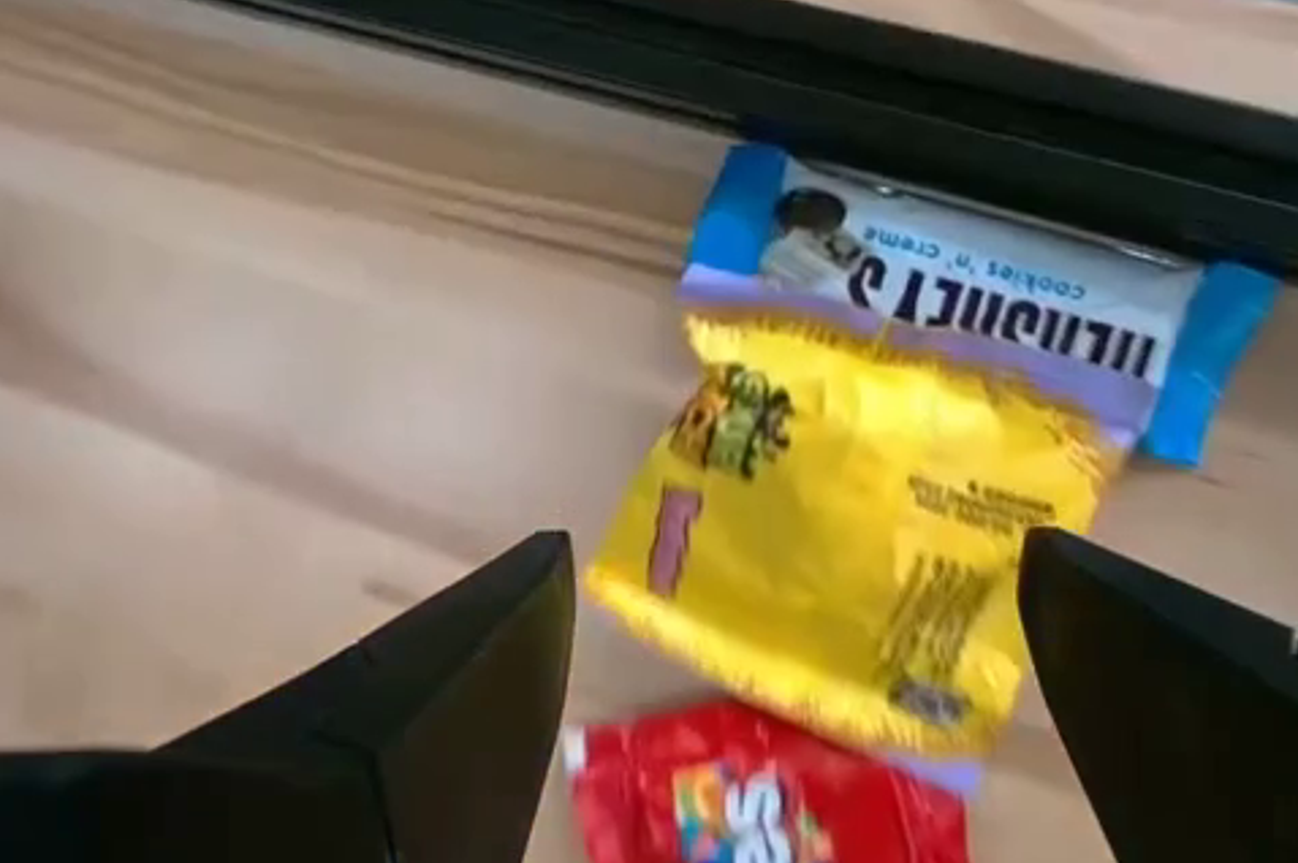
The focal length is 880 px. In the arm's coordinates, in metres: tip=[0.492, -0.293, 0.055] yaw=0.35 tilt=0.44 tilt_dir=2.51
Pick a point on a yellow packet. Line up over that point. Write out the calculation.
Yellow packet: pixel (859, 538)
Spot straight below the gripper: (845, 529)
Gap right in the picture ≈ 0.002 m
Gap up in the picture ≈ -0.002 m
Picture right, in the arm's axes = (cos(yaw), sin(yaw)) = (cos(0.35), sin(0.35)) = (0.939, 0.343)
Picture up, in the arm's axes = (-sin(yaw), cos(yaw)) = (-0.343, 0.939)
Move = gap right × picture right + gap up × picture up = 0.002 × (0.939, 0.343) + (-0.002) × (-0.343, 0.939) = (0.003, -0.001) m
New position = tip + move = (0.492, -0.293) + (0.003, -0.001) = (0.495, -0.294) m
Length of the move = √(0.003² + (-0.001)²) = 0.003 m
Lined up before moving (within 0.02 m)? 0.003 < 0.02, so yes
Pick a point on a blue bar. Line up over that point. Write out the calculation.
Blue bar: pixel (968, 286)
Spot straight below the gripper: (845, 529)
Gap right in the picture ≈ 0.020 m
Gap up in the picture ≈ 0.040 m
Picture right, in the arm's axes = (cos(yaw), sin(yaw)) = (cos(0.35), sin(0.35)) = (0.939, 0.343)
Picture up, in the arm's axes = (-sin(yaw), cos(yaw)) = (-0.343, 0.939)
Move = gap right × picture right + gap up × picture up = 0.020 × (0.939, 0.343) + 0.040 × (-0.343, 0.939) = (0.005, 0.044) m
New position = tip + move = (0.492, -0.293) + (0.005, 0.044) = (0.497, -0.249) m
Length of the move = √(0.005² + 0.044²) = 0.044 m
Lined up before moving (within 0.02 m)? 0.044 ≥ 0.02, so no
